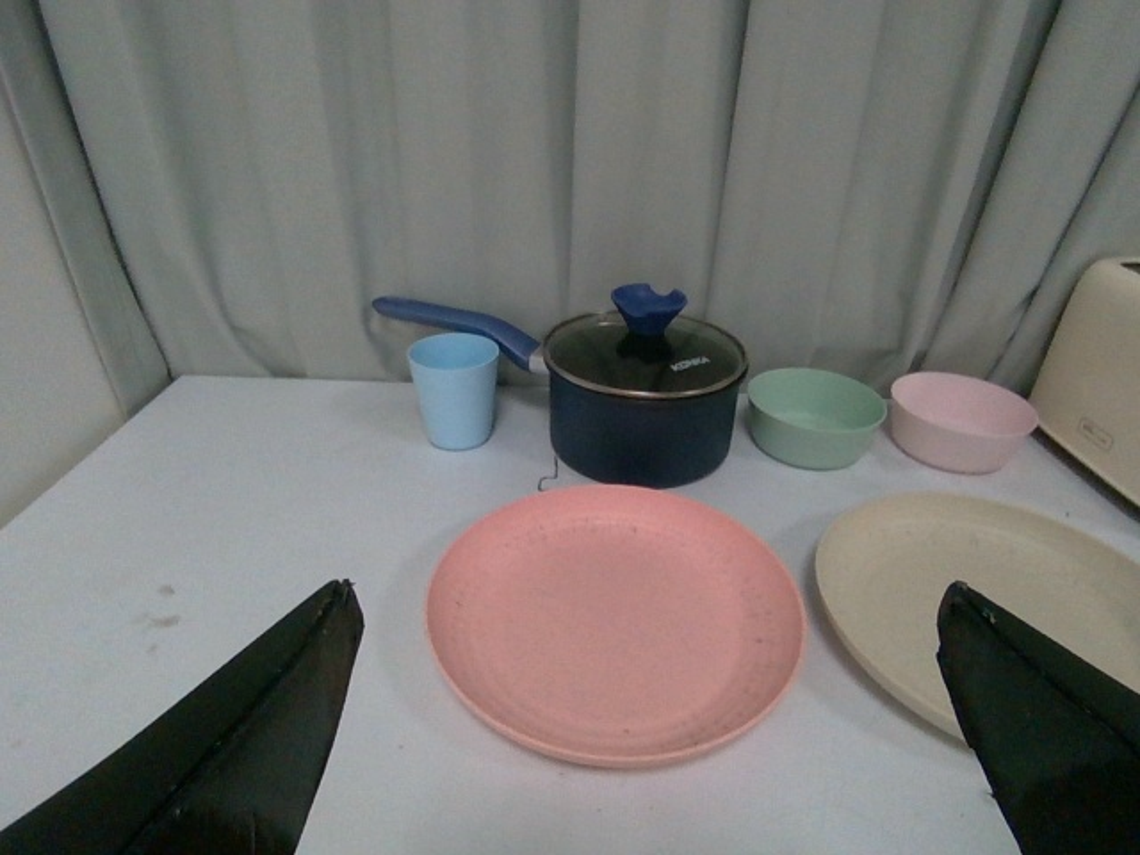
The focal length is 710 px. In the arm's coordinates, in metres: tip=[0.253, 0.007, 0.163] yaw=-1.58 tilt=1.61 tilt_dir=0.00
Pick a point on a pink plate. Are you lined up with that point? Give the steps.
Pink plate: at (615, 617)
Where the gripper would land if lowered vertically: below the image
Error right in the image ≈ 0.030 m
Error up in the image ≈ 0.267 m
Image right, in the arm's axes = (cos(yaw), sin(yaw)) = (cos(-1.58), sin(-1.58)) = (-0.009, -1.000)
Image up, in the arm's axes = (-sin(yaw), cos(yaw)) = (1.000, -0.009)
Move = error right × image right + error up × image up = 0.030 × (-0.009, -1.000) + 0.267 × (1.000, -0.009) = (0.267, -0.032) m
Goal = tip + move = (0.253, 0.007) + (0.267, -0.032) = (0.520, -0.025) m
Length of the move = √(0.267² + (-0.032)²) = 0.269 m
Lined up (within 0.02 m)? 0.269 ≥ 0.02, so no
